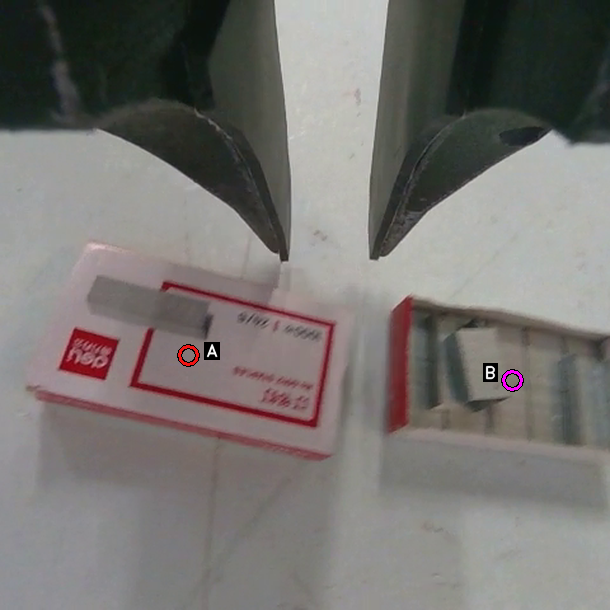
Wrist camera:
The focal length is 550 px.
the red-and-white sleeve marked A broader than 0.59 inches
Yes.

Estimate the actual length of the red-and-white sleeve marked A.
Around 2.6 inches.

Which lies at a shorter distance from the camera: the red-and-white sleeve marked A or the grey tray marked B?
The red-and-white sleeve.

